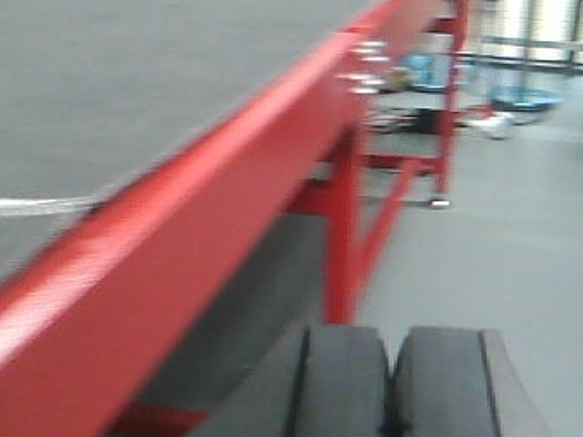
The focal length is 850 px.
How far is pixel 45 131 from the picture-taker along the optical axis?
0.614m

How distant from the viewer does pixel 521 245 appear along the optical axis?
250.8 centimetres

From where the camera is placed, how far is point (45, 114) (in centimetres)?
65.5

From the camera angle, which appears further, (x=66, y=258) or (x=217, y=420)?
(x=66, y=258)

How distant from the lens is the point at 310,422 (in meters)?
0.100

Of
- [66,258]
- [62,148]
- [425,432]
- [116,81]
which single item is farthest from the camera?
[116,81]

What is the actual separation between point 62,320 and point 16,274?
0.033 meters

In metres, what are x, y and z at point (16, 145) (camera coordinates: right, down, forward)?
(-0.180, -0.049, 0.583)

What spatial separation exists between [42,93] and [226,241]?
0.713ft

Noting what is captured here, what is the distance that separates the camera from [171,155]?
0.565m

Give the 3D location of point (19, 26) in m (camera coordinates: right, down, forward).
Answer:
(-0.292, -0.208, 0.953)

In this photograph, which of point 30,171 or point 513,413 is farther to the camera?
point 30,171

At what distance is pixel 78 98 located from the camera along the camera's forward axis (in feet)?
2.290

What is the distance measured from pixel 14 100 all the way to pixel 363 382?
0.639 m

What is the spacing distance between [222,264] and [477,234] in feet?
6.765

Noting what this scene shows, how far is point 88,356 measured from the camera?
415 millimetres

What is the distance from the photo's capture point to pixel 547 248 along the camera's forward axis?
248.2cm

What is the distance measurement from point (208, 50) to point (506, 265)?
1.676 m

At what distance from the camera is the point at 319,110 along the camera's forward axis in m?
0.862

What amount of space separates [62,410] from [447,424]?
0.324 meters

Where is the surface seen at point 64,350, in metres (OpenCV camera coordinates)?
(-0.101, 0.059, 0.396)

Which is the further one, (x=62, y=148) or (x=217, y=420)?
(x=62, y=148)

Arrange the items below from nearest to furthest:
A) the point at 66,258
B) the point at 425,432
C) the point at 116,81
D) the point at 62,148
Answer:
the point at 425,432
the point at 66,258
the point at 62,148
the point at 116,81
